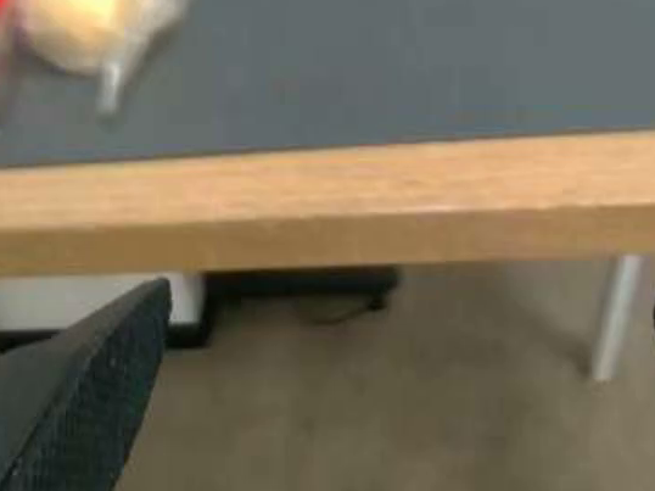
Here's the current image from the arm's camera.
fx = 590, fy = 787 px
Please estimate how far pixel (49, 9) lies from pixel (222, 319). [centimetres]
Roughly 97.3 centimetres.
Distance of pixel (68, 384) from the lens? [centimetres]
8.3 centimetres from the camera.
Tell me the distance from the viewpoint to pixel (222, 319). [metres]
Pixel (222, 319) sits about 1.270 metres away.
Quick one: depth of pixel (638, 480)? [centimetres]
Close to 92.6 centimetres.
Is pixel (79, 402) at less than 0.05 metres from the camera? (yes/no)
no
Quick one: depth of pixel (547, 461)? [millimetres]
It's 971 millimetres away.
